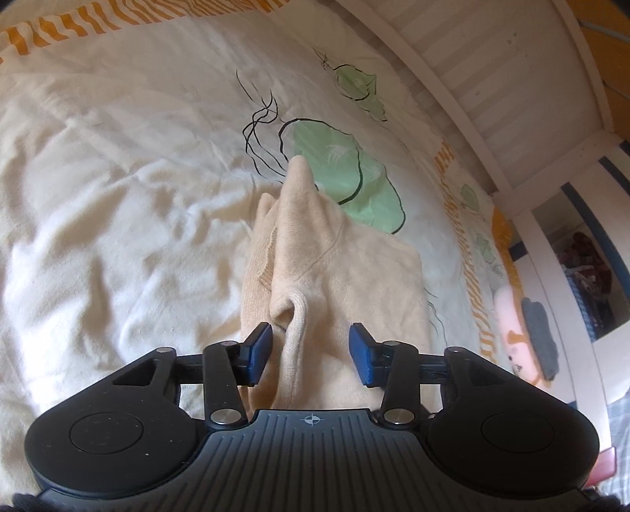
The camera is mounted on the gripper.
Query: depth of the point at (335, 182)
A) 14.1 inches B) 24.4 inches
Result: A) 14.1 inches
Query: depth of the point at (295, 231)
A) 7.7 inches B) 13.5 inches C) 41.6 inches D) 23.7 inches
Result: A) 7.7 inches
Query: depth of the point at (215, 180)
A) 17.7 inches B) 36.7 inches C) 4.1 inches D) 8.6 inches
Result: D) 8.6 inches
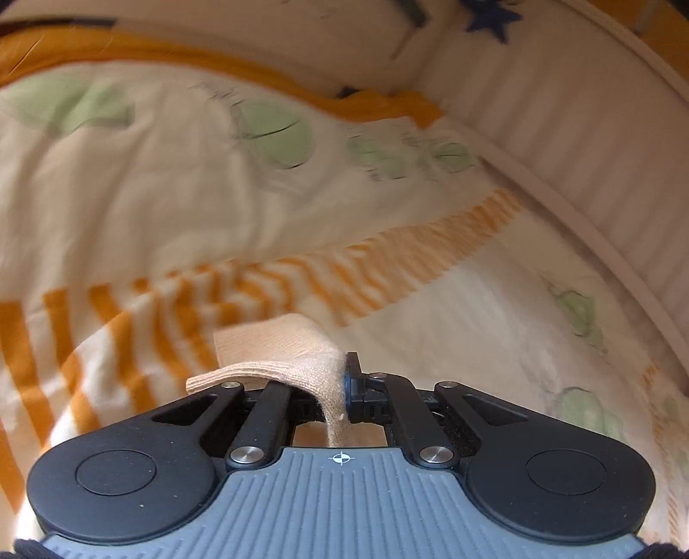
Query: depth of the point at (327, 515)
A) 1.7 inches B) 0.9 inches
Result: A) 1.7 inches
Query: depth of the point at (76, 333)
A) 7.6 inches B) 4.7 inches
Result: B) 4.7 inches
Query: depth of the point at (595, 156)
A) 30.7 inches B) 19.0 inches
Result: A) 30.7 inches
